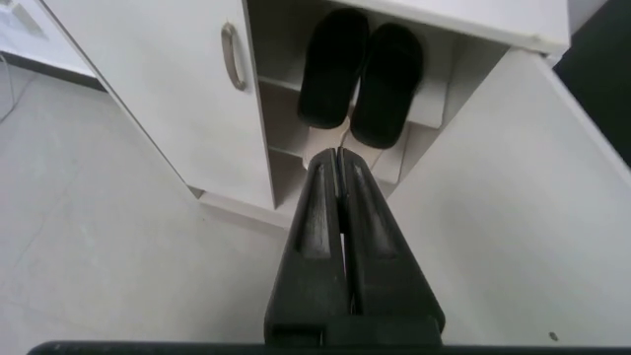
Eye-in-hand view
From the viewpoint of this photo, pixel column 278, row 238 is 109.5 centimeters away.
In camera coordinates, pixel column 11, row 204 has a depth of 116.0 centimeters.
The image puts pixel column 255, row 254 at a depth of 107.7 centimeters.
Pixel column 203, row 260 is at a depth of 106.6 centimeters.
